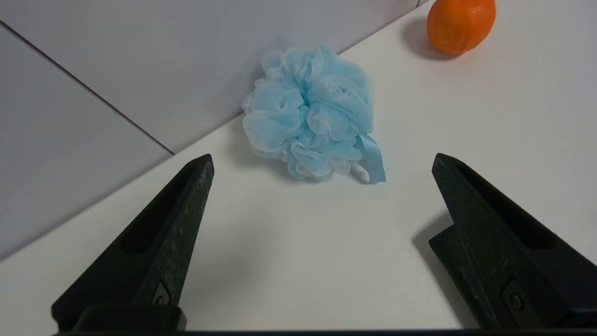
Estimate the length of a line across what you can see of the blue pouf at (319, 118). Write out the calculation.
Real size ≈ 12.8 cm
Edges: (245, 133), (372, 108)
Apparent size = √((372 − 245)² + (133 − 108)²) = 129 px
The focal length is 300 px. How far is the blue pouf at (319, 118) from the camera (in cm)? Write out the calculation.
Distance from the camera = focal length × real size ÷ apparent size = 300 × 12.8 ÷ 129 = 29.8 cm
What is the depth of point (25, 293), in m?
0.366
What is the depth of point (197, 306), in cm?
33.7
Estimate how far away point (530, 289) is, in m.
0.071
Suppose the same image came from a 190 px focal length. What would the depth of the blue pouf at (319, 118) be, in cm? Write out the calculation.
Distance from the camera = focal length × real size ÷ apparent size = 190 × 12.8 ÷ 129 = 18.9 cm
